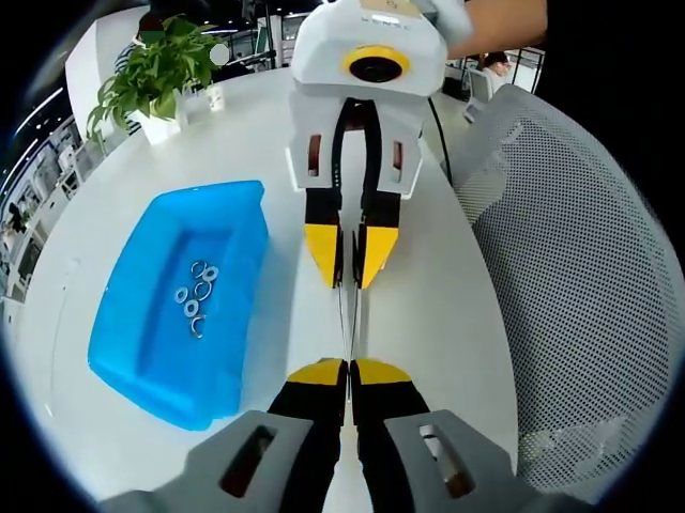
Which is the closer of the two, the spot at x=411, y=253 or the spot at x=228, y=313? The spot at x=228, y=313
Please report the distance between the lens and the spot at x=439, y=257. About 0.181 metres
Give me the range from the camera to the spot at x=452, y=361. About 0.130 metres
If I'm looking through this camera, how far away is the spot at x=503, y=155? About 0.200 metres
